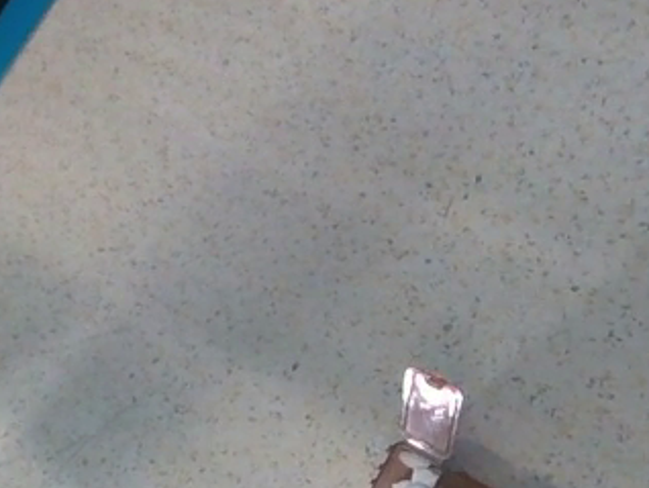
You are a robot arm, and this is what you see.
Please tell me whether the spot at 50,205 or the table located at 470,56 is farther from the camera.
As for the spot at 50,205 and the table located at 470,56, the farther away is the spot at 50,205.
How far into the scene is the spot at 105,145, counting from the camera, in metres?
In camera coordinates, the spot at 105,145 has a depth of 0.578 metres.
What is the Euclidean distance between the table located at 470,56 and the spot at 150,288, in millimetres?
The Euclidean distance from the table located at 470,56 to the spot at 150,288 measures 241 millimetres.
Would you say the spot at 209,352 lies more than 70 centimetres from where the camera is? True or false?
false
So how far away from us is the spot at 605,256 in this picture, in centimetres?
The depth of the spot at 605,256 is 40.3 centimetres.
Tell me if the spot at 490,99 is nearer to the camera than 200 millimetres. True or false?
false
